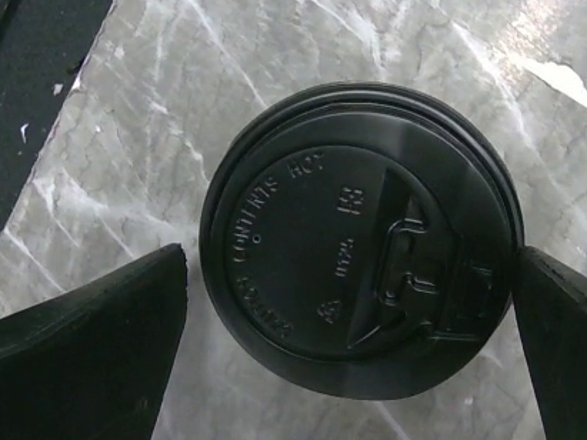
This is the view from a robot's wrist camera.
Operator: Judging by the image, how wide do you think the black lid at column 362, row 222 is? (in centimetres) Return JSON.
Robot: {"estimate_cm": 8}
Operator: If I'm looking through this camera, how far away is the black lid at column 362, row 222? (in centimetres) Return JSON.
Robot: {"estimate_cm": 14}
